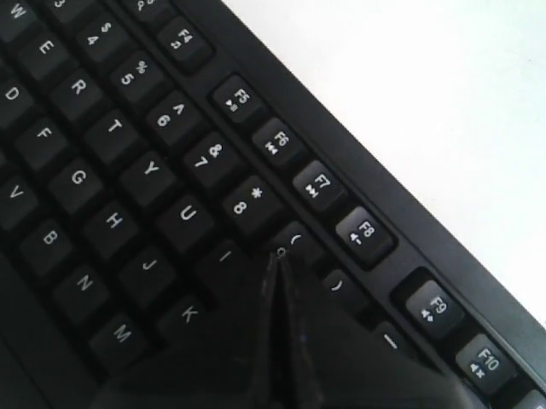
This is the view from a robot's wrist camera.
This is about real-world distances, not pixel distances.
d(point column 193, row 352, point column 96, row 383) - 76 millimeters
point column 266, row 241 or point column 317, row 334 nearer camera - point column 317, row 334
lens-to-point column 193, row 352 distance - 66 millimeters
closest between point column 498, row 92 and point column 96, row 383 - point column 96, row 383
lens-to-point column 427, row 68 distance - 151 millimeters
point column 535, row 294 depth value - 136 millimeters
